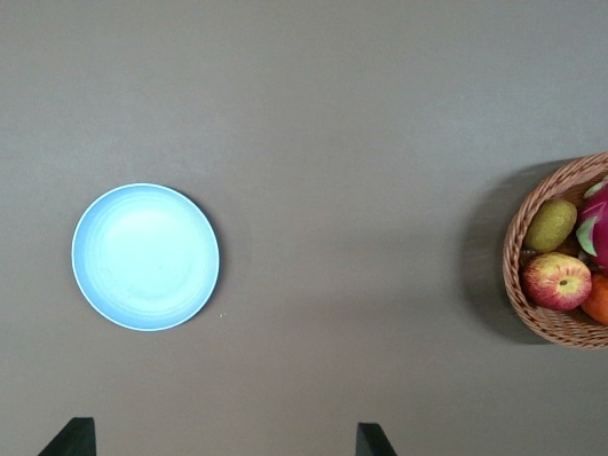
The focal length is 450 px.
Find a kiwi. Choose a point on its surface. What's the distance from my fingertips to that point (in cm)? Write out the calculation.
Where the fingertips would meet: pixel (226, 447), depth: about 16.4 cm
Kiwi: pixel (554, 220), depth: about 52.8 cm
Forward = object depth - fingertip depth = 52.8 - 16.4 = 36.4 cm
Right of the fingertips: about 37.1 cm
Down from the fingertips: about -13.4 cm
Distance = sqrt(forward^2 + right^2 + down^2) = sqrt(36.4^2 + 37.1^2 + (-13.4)^2) = 53.7 cm
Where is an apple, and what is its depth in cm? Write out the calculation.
Position in the image: (557, 280)
Opposite edges: (548, 307), (564, 254)
Size in pixels = sqrt((564 - 548)^2 + (307 - 254)^2) = 55 px
True size: about 6.6 cm
Distance = focal length * true size / size in pixels = 450 * 6.6 / 55 = 54.0 cm
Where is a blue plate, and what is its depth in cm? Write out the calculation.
Position in the image: (144, 245)
Opposite edges: (72, 257), (219, 257)
Size in pixels = 219 - 72 = 147 px
True size: about 19.9 cm
Distance = focal length * true size / size in pixels = 450 * 19.9 / 147 = 60.9 cm
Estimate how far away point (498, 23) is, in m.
0.552
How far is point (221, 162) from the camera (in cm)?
59.2
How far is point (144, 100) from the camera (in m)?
0.579
